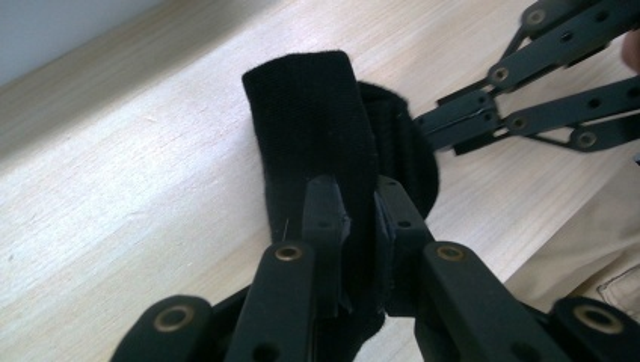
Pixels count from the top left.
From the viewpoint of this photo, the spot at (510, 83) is 13 cm away.
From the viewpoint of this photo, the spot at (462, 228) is 18 cm away.
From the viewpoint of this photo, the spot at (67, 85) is 14 cm away.
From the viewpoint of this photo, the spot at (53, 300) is 14 cm away.
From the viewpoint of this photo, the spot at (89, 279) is 14 cm away.
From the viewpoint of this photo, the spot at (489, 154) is 19 cm away.
